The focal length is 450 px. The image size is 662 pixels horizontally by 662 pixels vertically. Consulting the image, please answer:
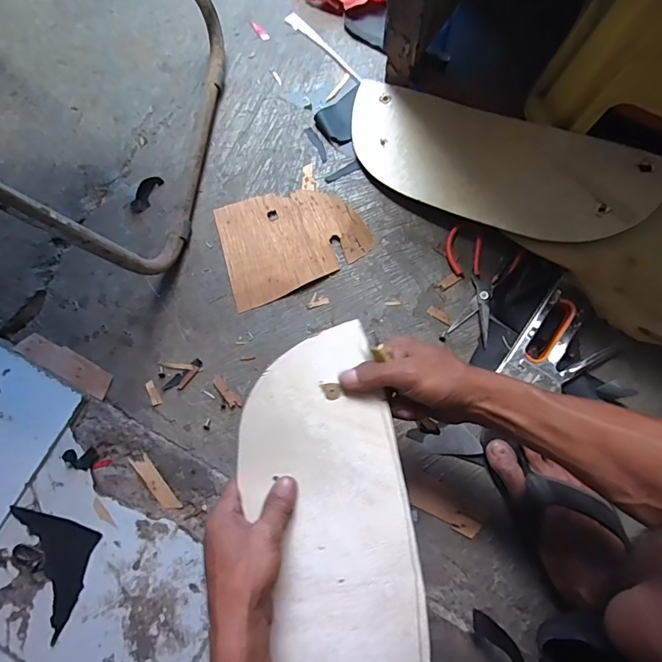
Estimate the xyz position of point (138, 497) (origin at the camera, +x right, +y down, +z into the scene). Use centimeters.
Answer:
(-24.6, 21.4, 57.3)

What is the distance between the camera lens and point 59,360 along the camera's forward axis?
614 mm

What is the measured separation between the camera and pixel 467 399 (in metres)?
0.40

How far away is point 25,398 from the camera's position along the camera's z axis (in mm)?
601

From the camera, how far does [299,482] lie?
0.41 metres

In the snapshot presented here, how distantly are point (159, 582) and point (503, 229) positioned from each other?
2.036 ft

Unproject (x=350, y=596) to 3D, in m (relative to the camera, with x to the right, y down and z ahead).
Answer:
(0.018, 0.244, 0.412)

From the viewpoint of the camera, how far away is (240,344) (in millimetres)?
614

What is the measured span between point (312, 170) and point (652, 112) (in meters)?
0.42

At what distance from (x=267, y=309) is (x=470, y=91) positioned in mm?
486

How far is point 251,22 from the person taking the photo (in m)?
0.70

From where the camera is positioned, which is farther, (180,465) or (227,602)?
(180,465)

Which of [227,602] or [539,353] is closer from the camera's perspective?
[227,602]

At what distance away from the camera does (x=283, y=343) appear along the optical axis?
0.61 meters

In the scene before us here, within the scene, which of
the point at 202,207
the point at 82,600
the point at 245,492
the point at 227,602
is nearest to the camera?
the point at 227,602

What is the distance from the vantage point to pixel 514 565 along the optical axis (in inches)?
21.41

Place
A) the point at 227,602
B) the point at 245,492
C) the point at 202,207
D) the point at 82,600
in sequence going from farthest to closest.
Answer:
the point at 202,207 → the point at 82,600 → the point at 245,492 → the point at 227,602

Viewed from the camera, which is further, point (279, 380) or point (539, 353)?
point (539, 353)

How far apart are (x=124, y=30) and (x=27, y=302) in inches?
17.62

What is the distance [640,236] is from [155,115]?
2.282ft

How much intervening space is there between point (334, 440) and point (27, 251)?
21.83 inches

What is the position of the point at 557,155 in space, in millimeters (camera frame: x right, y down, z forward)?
(297, -230, 589)

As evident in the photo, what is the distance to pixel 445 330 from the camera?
600mm
